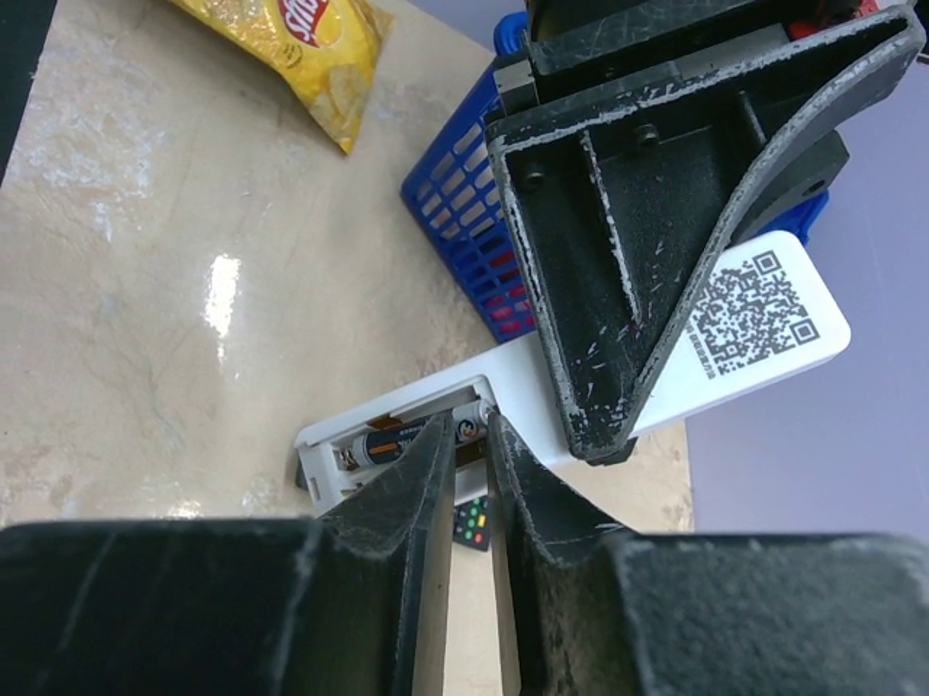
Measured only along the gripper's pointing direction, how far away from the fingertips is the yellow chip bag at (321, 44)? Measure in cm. 41.9
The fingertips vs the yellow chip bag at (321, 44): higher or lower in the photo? lower
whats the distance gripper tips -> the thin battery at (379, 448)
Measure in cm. 2.8
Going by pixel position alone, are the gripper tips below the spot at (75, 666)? no
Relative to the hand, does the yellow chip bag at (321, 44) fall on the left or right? left
